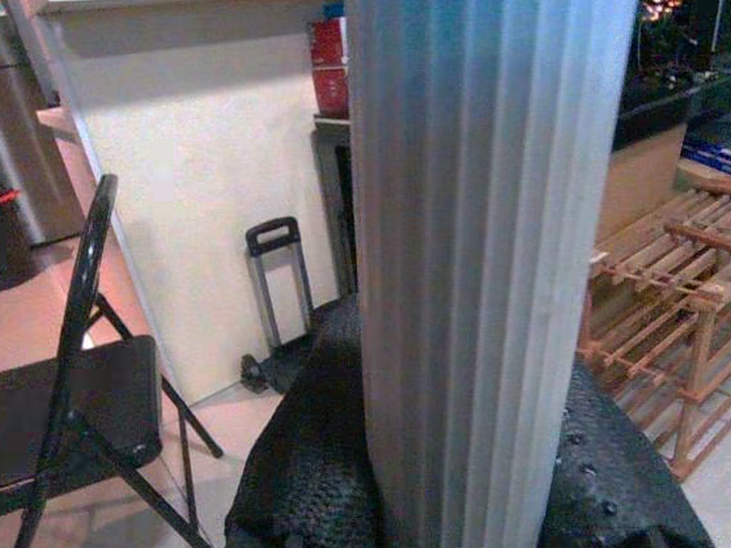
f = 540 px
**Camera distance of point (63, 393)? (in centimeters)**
71.1

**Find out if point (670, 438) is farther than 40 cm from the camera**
yes

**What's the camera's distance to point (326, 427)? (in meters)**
0.062

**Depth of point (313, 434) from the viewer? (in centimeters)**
6.1

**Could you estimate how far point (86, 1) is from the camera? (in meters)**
0.958

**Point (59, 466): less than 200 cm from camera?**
yes

